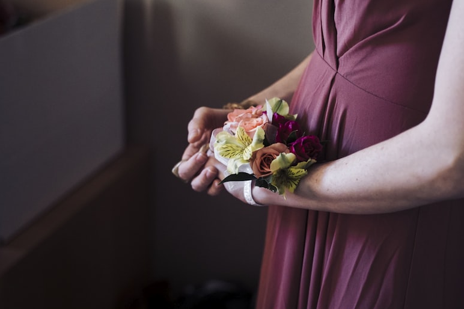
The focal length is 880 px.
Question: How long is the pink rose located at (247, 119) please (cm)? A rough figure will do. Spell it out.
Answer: five centimetres

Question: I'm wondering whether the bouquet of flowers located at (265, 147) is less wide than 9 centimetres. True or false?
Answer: false

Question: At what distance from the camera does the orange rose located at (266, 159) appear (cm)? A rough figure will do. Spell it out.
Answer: ninety-one centimetres

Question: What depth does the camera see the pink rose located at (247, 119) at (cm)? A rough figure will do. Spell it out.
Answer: ninety-seven centimetres

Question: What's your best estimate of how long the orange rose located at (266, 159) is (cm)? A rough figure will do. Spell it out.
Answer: four centimetres

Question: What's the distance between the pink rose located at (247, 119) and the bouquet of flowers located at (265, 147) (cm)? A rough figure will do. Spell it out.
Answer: seven centimetres

